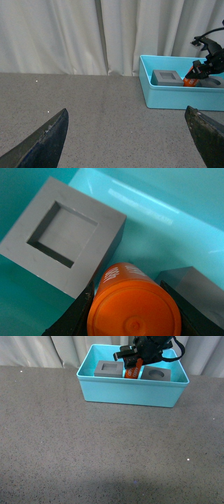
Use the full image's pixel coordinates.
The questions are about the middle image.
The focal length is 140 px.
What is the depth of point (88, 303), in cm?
7.5
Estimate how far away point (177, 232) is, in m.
0.201
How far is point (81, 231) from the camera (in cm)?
12.6
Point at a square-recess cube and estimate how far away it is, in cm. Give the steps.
Pixel: (63, 236)
Opposite edges: (39, 277), (88, 196)
Span in the image = √((88 − 39)² + (277 − 196)²) = 95 px
True span ≈ 8.0 cm
Depth = focal length × true span ÷ span in the image = 140 × 8.0 ÷ 95 = 11.8 cm
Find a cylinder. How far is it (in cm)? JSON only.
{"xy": [134, 308], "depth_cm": 6.4}
